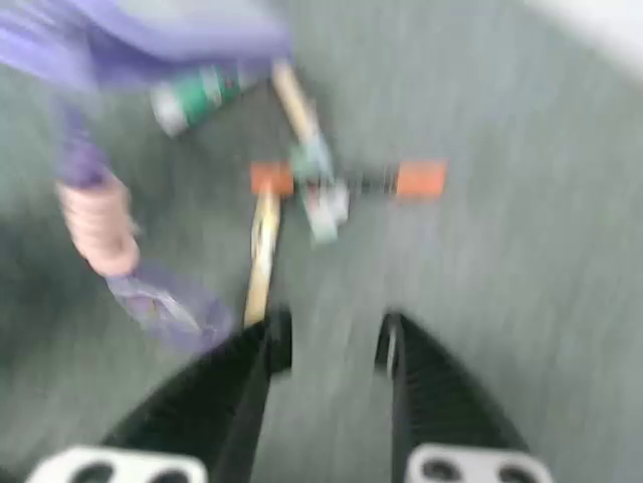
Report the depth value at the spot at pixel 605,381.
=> approximately 30.7 cm
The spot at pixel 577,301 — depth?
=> approximately 32.4 cm
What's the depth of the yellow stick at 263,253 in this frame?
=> approximately 28.0 cm
